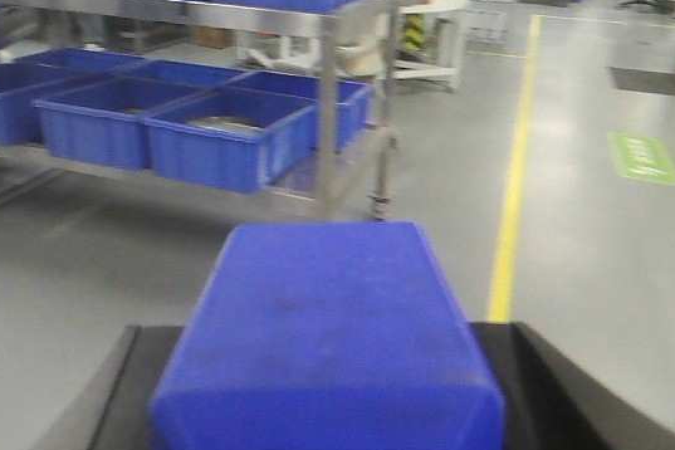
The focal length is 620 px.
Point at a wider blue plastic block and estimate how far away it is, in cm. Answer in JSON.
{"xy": [327, 390], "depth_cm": 7.6}
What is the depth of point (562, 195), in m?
2.651
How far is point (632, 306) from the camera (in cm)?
189.8
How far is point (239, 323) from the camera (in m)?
0.091
